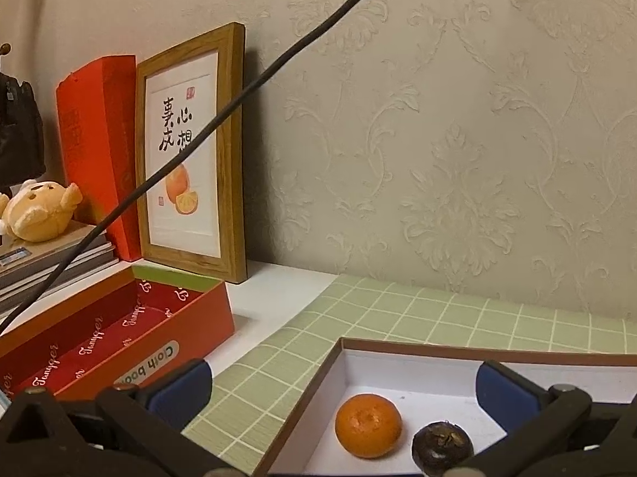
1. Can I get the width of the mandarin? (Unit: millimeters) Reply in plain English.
My estimate is 45mm.
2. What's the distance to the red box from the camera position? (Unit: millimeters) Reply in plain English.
It's about 428mm away.
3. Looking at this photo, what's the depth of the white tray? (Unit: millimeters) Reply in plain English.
Maybe 318mm.
